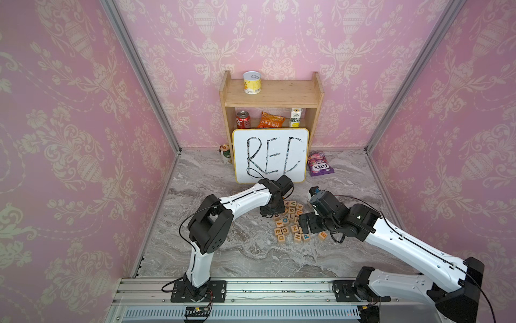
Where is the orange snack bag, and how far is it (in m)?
(267, 120), 0.995 m
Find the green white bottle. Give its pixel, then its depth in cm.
(225, 150), 107.4 cm
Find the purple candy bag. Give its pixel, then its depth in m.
(318, 164), 1.108 m
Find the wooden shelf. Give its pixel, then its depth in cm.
(308, 94), 84.2 cm
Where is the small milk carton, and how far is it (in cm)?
(296, 113), 89.6 cm
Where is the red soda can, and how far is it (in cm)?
(243, 117), 91.3 cm
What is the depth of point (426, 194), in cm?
84.1
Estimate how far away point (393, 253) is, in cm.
47.3
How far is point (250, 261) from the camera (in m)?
0.82
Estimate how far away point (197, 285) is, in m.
0.62
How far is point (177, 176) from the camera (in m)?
1.10
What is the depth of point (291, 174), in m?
0.99
